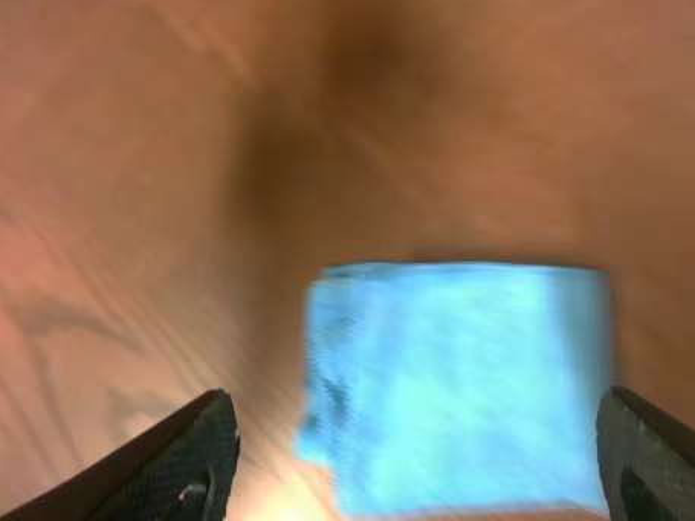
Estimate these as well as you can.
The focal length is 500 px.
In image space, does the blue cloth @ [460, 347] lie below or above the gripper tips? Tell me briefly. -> In the photo, the blue cloth @ [460, 347] is above the gripper tips.
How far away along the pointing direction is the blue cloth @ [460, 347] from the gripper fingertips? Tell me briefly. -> Roughly 13.8 cm.
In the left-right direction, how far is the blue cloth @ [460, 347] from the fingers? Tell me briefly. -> My estimate is 2.5 cm to the right.
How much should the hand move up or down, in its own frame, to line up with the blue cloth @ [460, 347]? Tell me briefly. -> You'd move 8.3 cm down.
